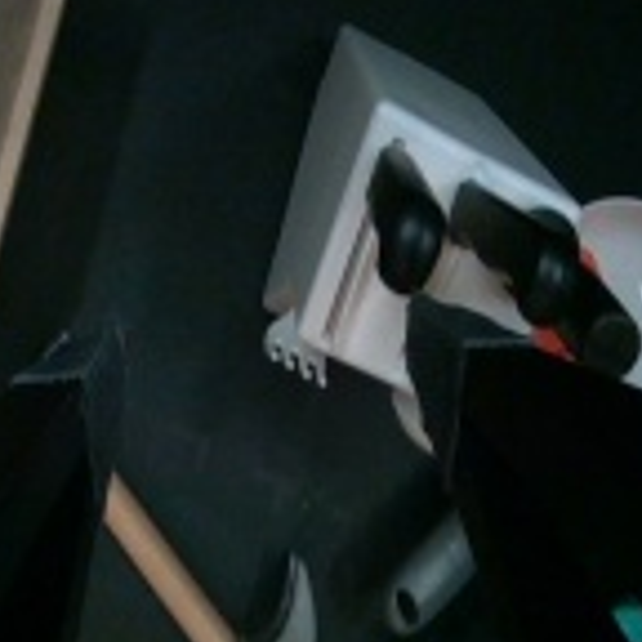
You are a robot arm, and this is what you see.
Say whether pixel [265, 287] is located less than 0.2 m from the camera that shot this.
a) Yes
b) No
b)
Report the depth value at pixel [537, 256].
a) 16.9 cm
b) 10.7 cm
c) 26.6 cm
a)
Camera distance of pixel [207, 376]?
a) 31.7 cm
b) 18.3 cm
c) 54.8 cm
a)
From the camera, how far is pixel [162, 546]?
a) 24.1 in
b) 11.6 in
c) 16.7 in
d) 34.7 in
b)
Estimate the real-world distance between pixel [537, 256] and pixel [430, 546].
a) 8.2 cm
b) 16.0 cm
b)
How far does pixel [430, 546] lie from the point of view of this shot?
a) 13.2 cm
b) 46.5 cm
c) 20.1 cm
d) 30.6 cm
d)
